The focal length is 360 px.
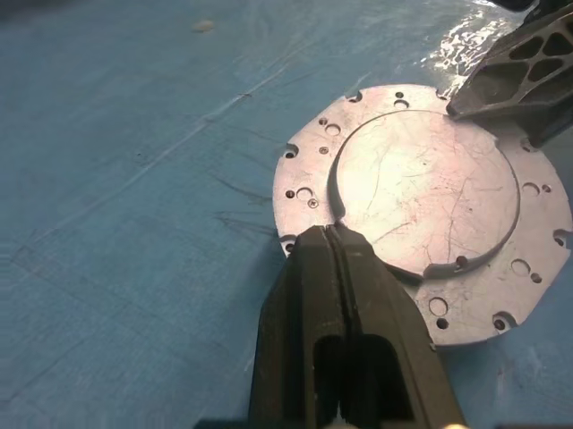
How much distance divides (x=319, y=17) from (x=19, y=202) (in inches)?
10.27

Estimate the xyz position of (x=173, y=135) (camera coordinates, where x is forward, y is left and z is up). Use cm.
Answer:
(19.4, 6.4, 4.5)

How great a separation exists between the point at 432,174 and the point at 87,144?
17.6 centimetres

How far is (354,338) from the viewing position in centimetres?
6.2

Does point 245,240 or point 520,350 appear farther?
point 245,240

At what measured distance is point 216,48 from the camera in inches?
10.43

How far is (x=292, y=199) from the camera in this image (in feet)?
0.373

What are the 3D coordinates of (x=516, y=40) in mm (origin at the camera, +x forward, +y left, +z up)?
(127, -82, 64)

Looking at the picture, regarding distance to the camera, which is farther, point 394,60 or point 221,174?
point 394,60

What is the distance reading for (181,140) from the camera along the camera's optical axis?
19.0 cm

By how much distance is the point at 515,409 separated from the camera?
4.02 inches

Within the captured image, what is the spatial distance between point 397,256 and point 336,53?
202mm

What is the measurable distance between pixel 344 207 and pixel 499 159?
0.181 ft

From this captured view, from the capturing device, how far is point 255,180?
0.553 ft

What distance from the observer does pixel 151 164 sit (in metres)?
0.178

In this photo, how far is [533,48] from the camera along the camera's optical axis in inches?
4.85

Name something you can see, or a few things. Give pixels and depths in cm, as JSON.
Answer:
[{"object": "lid", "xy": [429, 192], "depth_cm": 11.0}]

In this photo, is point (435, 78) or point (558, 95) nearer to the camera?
point (558, 95)
